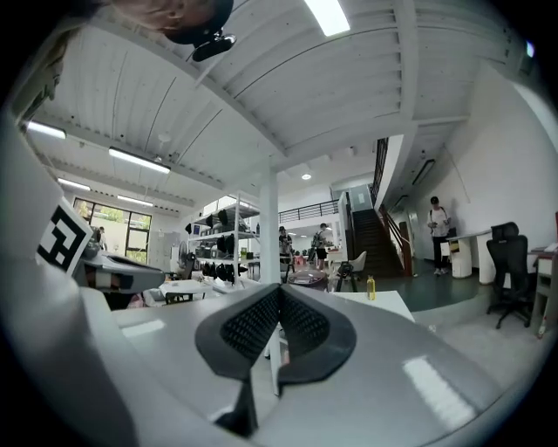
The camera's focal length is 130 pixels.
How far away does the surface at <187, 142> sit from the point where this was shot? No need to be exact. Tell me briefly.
In this image, the depth of the surface at <187, 142> is roughly 1.70 meters.
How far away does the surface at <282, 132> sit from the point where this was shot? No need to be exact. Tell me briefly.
In this image, the depth of the surface at <282, 132> is roughly 1.77 meters.
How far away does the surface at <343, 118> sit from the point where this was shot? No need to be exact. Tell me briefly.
In this image, the depth of the surface at <343, 118> is roughly 1.46 meters.
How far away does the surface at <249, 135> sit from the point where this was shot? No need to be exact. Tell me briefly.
In this image, the depth of the surface at <249, 135> is roughly 1.79 meters.
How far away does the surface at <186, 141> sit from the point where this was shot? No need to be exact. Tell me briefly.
In this image, the depth of the surface at <186, 141> is roughly 1.68 meters.
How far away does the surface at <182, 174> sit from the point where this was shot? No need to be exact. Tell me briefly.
In this image, the depth of the surface at <182, 174> is roughly 2.26 meters.
